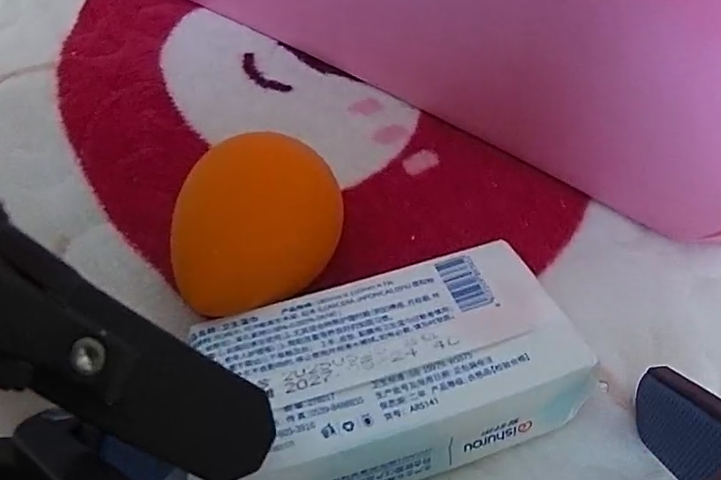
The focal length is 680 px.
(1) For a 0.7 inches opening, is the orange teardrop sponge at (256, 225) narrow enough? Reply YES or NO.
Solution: NO
